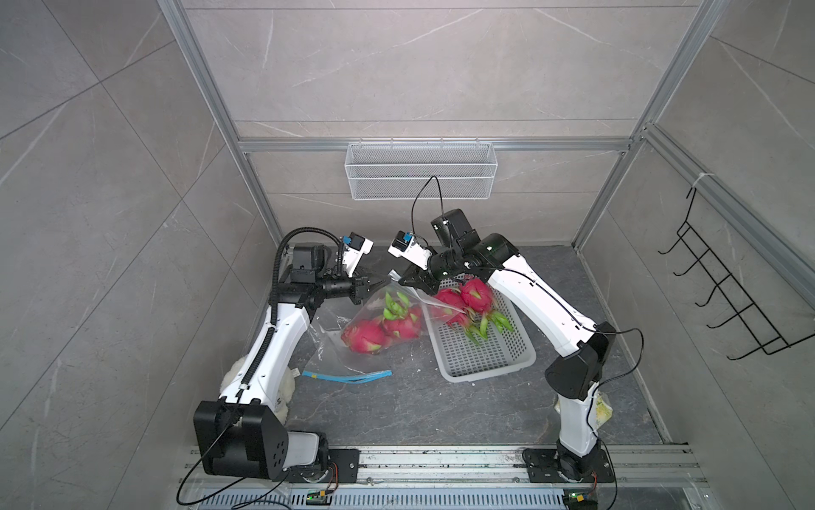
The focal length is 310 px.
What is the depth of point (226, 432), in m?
0.447
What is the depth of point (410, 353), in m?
0.938
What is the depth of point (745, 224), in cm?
61.5
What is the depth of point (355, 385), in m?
0.874
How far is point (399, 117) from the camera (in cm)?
88.9
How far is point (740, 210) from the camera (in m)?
0.629
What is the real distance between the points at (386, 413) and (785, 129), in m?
1.028
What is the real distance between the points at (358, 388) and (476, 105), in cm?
85.8
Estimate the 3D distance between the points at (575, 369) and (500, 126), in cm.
71.9
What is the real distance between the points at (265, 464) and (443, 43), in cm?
91.2
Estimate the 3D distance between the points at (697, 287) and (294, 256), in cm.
94.5
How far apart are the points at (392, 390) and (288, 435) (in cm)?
42.5
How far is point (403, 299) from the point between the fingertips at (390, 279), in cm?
9.1
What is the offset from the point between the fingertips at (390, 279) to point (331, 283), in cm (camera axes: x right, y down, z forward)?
-11.7, 0.5, -8.7
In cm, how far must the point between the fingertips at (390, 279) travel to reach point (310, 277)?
19.4
